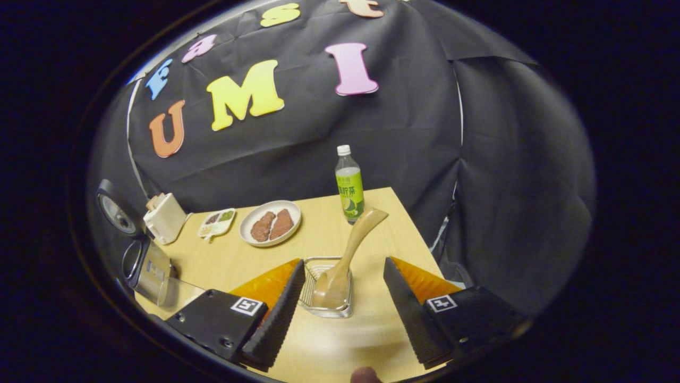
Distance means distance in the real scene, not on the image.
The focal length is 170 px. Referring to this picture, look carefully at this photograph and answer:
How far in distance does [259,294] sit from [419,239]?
0.35m

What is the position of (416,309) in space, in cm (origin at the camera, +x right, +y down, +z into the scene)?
(4.1, 7.0, 6.4)

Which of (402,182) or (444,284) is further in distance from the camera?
(402,182)

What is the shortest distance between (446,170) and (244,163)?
3.018 feet

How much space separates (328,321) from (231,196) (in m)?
0.76

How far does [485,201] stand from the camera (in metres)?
0.53

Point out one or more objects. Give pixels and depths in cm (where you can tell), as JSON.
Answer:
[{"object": "wooden spoon", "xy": [357, 233]}, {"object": "green bottle", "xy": [348, 186], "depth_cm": 39.7}, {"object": "white container", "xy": [164, 216]}, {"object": "small divided dish", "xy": [216, 222], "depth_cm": 50.4}, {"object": "wire chopstick holder", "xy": [325, 308]}, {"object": "wooden table", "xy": [330, 340]}]

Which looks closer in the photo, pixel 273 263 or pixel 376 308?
pixel 376 308

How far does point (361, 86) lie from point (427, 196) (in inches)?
25.23

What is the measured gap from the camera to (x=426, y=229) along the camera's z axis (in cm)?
87.4

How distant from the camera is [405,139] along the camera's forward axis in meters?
0.63

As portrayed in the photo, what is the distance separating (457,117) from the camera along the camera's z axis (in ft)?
1.80

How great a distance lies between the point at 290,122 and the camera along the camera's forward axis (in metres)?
0.59

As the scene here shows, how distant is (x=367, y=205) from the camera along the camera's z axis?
0.50 meters

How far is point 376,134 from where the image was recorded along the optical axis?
2.060 feet

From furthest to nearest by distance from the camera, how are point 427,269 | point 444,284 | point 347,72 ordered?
point 347,72, point 427,269, point 444,284

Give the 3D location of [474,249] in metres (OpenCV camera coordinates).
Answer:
(0.668, 0.307, 0.610)

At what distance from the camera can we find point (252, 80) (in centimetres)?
47.3
